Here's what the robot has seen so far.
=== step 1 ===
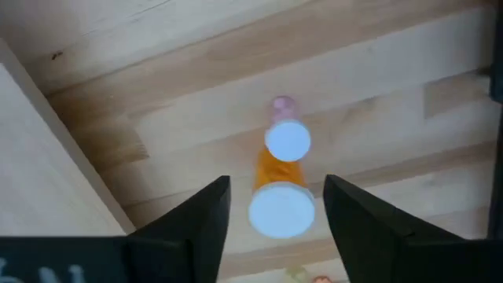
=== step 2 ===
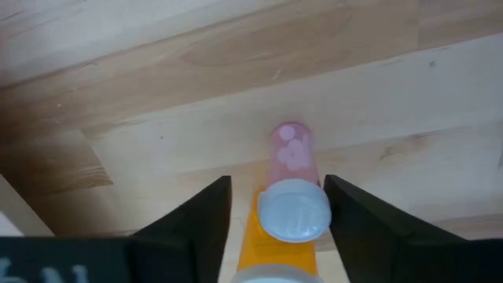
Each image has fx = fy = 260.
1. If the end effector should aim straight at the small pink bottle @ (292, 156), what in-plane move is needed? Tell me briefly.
0.7 cm right and 0.9 cm up, then it's aligned.
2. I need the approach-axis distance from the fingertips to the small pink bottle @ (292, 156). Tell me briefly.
Looks like 1.1 cm.
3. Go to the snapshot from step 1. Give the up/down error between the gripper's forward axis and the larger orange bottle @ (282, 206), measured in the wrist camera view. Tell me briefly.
Move 4.2 cm down.
